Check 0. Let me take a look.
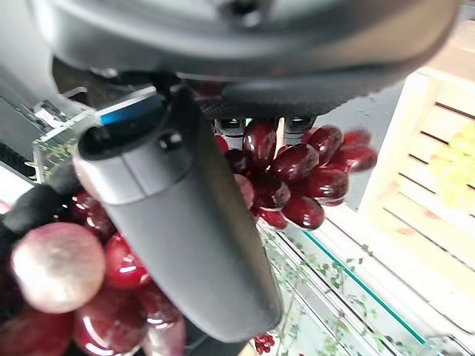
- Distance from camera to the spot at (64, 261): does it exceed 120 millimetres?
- No.
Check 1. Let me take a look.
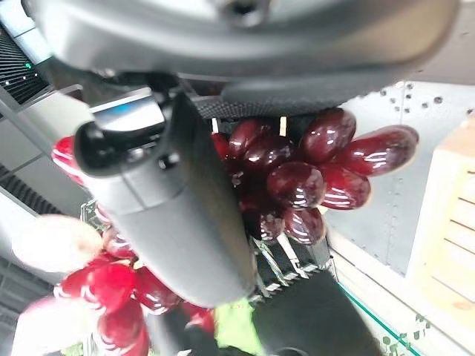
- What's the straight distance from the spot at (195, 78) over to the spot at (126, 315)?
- Close to 115 millimetres.
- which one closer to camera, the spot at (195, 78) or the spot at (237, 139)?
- The nearer one is the spot at (195, 78).
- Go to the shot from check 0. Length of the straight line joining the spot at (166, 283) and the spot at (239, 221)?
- I get 27 millimetres.
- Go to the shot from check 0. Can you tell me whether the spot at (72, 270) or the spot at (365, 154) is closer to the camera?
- The spot at (72, 270), I think.
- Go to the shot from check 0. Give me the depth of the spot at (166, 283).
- Close to 62 millimetres.
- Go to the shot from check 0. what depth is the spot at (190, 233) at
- 56 millimetres.
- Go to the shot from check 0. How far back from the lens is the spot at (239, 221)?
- Depth: 64 millimetres.
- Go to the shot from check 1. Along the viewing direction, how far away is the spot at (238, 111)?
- The depth is 82 millimetres.
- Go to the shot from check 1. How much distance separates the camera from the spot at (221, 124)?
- Around 112 millimetres.
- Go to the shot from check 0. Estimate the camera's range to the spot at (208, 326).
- The camera is 67 millimetres from the spot at (208, 326).
